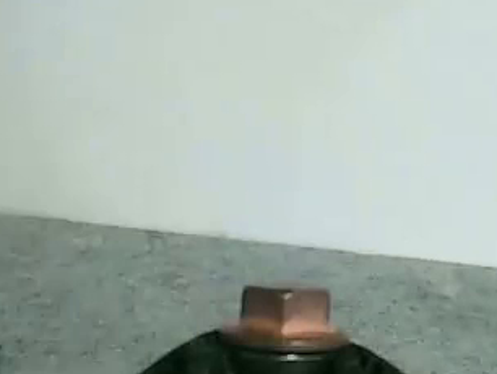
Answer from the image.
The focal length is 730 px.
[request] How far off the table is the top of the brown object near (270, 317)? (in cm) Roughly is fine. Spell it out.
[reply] Fifteen centimetres.
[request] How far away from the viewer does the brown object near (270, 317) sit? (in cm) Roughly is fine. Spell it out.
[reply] Twelve centimetres.
